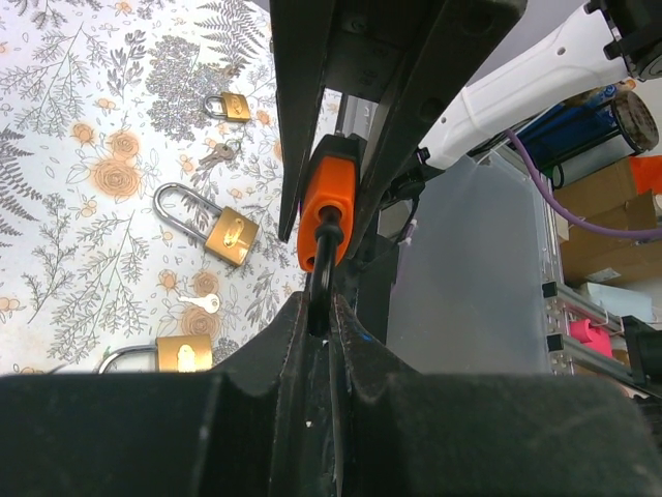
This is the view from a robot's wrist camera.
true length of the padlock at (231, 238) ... 114mm
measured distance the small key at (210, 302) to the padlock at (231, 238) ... 73mm
